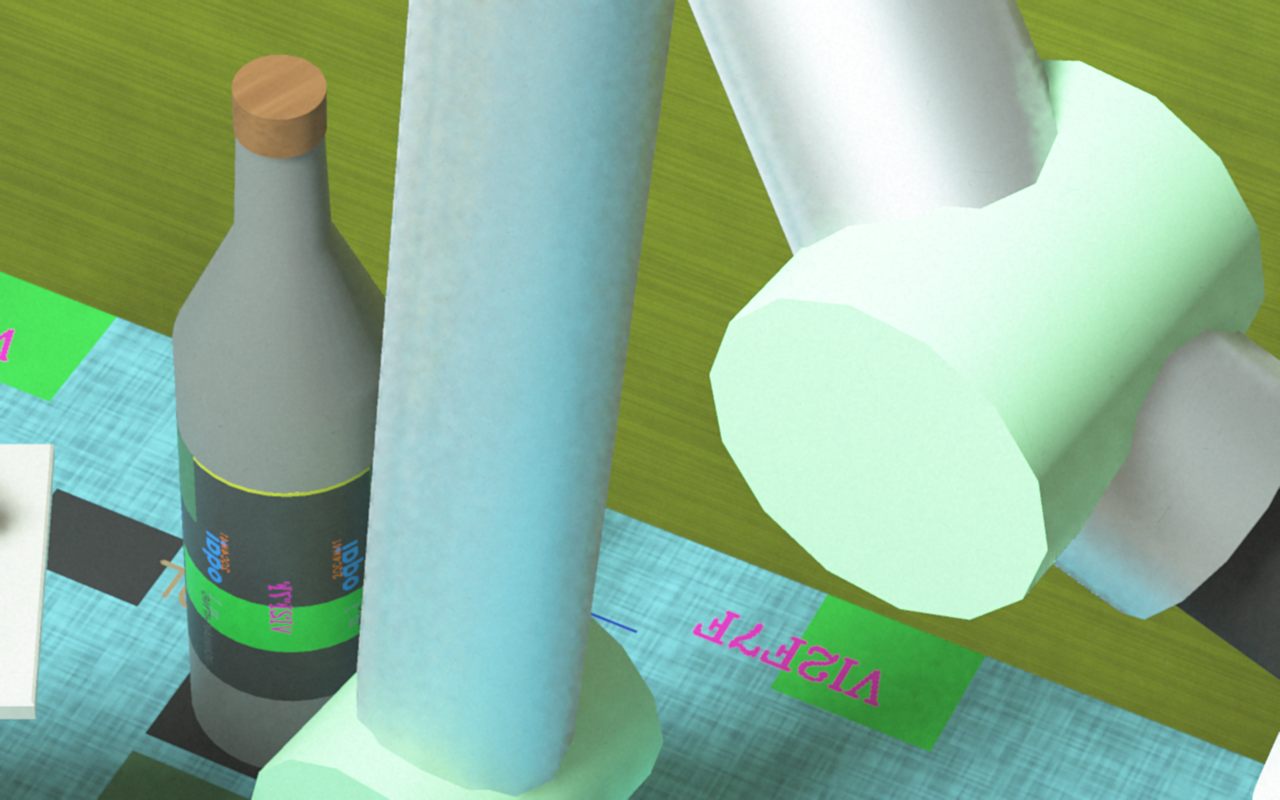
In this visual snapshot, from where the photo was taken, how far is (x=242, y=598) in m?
1.624

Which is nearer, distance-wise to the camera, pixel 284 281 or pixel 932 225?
pixel 932 225

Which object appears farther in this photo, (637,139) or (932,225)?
(637,139)

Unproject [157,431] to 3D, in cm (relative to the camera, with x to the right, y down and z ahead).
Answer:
(-18.4, 1.2, 179.9)

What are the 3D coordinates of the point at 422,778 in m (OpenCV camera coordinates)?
(-0.069, 0.121, 1.501)

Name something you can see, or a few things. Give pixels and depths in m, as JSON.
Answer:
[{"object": "bottle", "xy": [276, 429], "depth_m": 1.556}]

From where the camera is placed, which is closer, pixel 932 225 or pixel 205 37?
pixel 932 225

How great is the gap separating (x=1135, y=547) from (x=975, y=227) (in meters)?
0.089

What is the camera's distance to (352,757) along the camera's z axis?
4.935ft

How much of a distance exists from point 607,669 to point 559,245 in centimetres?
26.8

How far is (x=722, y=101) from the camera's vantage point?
6.602 feet

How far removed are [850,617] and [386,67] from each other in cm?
45.8

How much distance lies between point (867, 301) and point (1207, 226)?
9.6 centimetres

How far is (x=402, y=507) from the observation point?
1.416m

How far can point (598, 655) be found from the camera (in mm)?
1546

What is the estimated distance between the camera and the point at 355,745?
4.949 feet

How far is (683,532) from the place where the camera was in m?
2.220

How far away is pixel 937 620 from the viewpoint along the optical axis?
2179 mm
